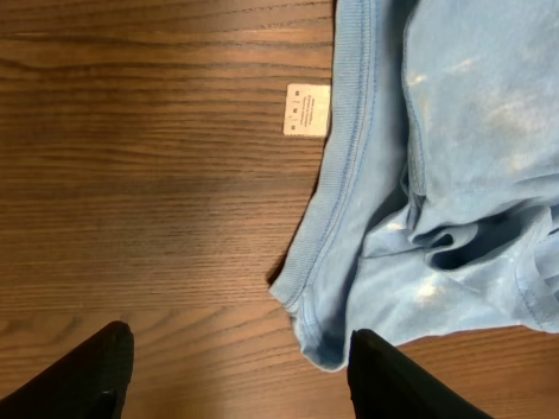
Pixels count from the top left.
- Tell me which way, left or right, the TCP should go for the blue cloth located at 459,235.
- The blue cloth located at 459,235 is positioned to the gripper's right.
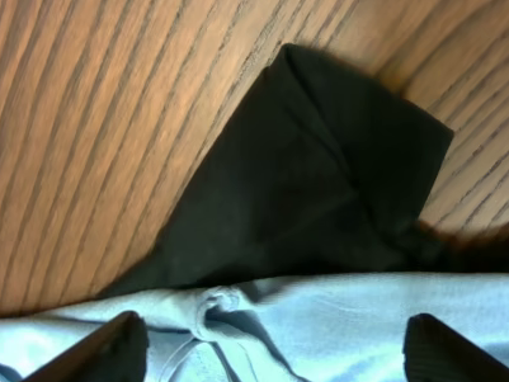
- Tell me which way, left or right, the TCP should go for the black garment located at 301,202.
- The black garment located at 301,202 is positioned to the gripper's right.
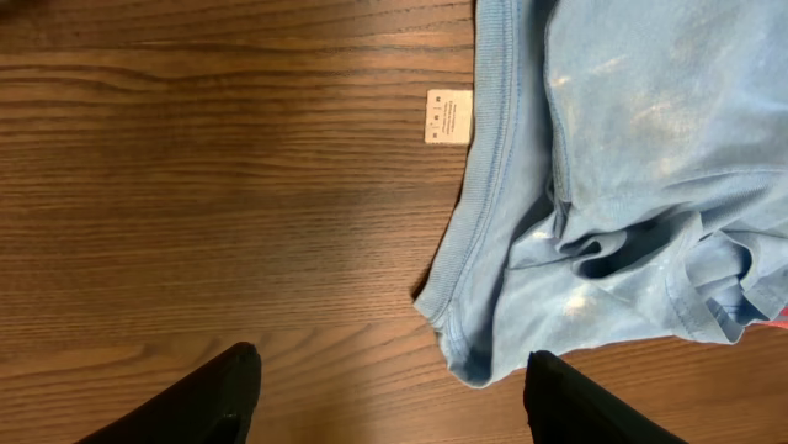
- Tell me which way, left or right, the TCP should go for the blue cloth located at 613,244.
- The blue cloth located at 613,244 is positioned to the gripper's right.
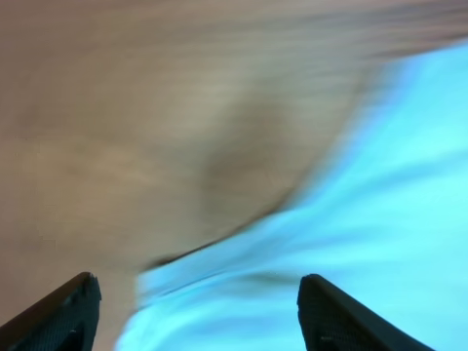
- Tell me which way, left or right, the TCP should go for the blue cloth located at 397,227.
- The blue cloth located at 397,227 is positioned to the gripper's right.
